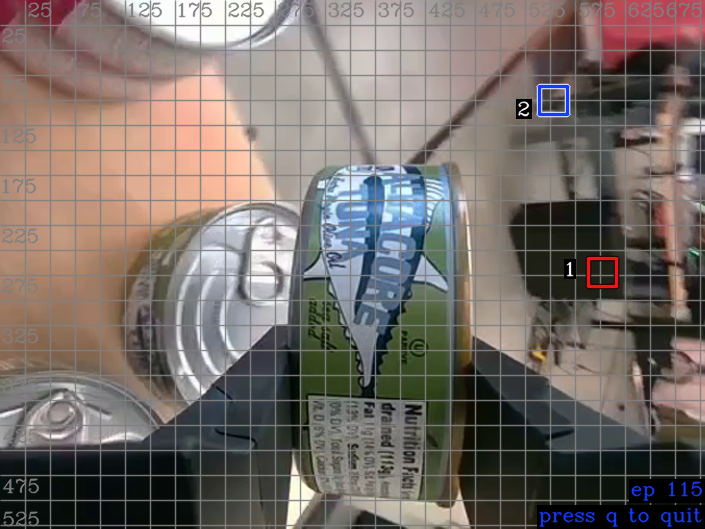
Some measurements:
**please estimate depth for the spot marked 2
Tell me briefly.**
Depth: 350.3 centimeters.

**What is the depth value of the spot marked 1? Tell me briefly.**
Depth: 309.3 centimeters.

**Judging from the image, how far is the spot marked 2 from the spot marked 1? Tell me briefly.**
130.5 centimeters or so.

